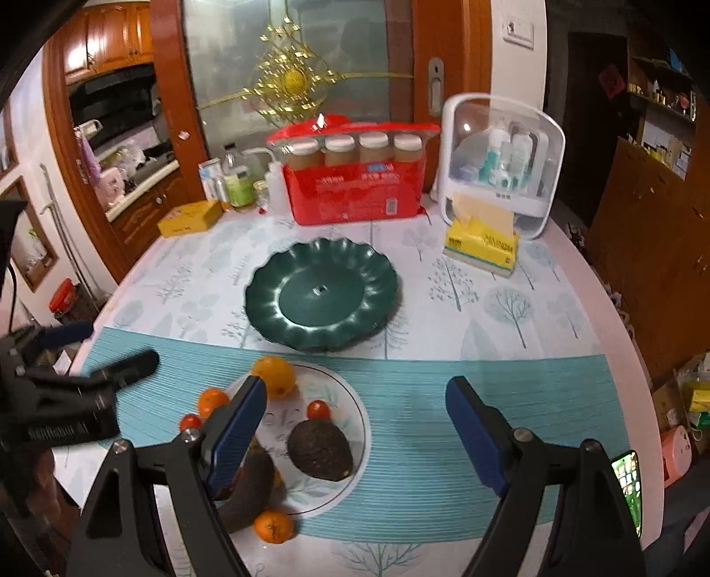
Which one's nearer, the white plate seen at (x=355, y=425) or the point at (x=535, y=129)?
the white plate seen at (x=355, y=425)
How far does the point at (x=210, y=178) lie from the point of view of this shot? I need it in cm. No need to be exact.
approximately 65 centimetres
Which of these two is further from the camera: the point at (x=159, y=125), the point at (x=577, y=194)?
the point at (x=577, y=194)
